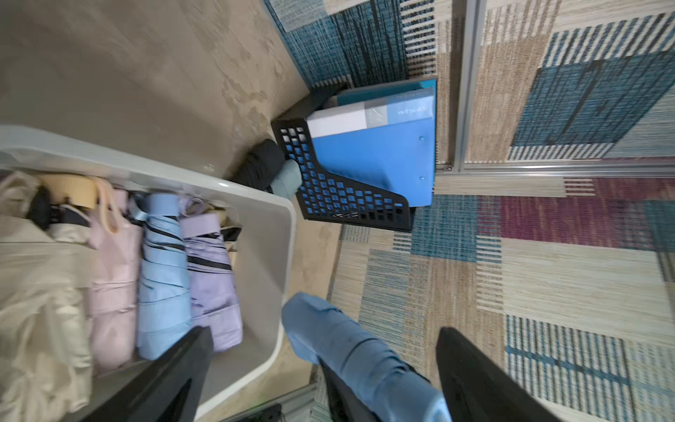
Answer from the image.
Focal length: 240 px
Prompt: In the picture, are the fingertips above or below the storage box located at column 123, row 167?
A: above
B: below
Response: B

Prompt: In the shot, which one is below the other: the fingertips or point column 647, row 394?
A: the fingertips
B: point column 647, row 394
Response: B

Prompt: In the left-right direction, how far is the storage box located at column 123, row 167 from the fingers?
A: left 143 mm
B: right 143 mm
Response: A

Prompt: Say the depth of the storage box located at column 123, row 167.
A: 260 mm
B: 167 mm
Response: B

